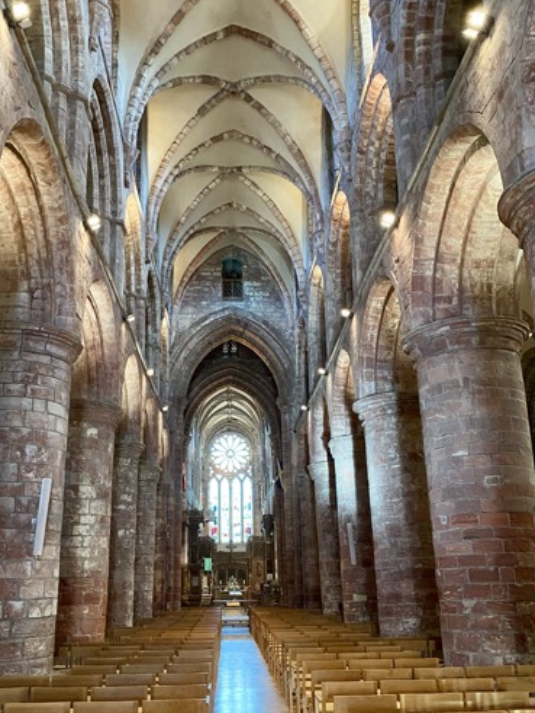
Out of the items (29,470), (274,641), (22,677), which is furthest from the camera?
(274,641)

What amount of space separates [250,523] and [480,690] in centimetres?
4995

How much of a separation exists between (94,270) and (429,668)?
850cm

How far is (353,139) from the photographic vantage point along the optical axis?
16003mm

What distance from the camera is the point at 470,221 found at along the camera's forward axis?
10070 millimetres

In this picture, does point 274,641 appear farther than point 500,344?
Yes

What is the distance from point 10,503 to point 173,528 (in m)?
19.5

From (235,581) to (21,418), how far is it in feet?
119

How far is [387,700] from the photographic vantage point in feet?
18.1

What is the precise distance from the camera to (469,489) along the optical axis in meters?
9.17

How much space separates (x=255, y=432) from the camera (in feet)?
181

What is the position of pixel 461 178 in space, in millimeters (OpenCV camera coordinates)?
(2609, -2386, 9757)

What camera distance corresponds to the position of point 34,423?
894cm

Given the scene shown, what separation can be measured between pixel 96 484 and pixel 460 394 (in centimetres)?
678

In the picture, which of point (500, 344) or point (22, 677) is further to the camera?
point (500, 344)

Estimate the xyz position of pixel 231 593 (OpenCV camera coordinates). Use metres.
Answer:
(-2.10, 13.73, 40.61)

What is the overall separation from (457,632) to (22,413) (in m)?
6.13

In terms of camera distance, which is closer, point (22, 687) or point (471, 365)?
point (22, 687)

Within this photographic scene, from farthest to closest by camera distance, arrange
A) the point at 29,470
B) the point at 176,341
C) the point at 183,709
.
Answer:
1. the point at 176,341
2. the point at 29,470
3. the point at 183,709

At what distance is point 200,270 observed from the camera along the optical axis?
98.7 ft

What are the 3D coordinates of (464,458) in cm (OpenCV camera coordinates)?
(255, 133, 928)

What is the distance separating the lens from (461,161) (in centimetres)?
958

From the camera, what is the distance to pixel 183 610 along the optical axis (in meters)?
26.4
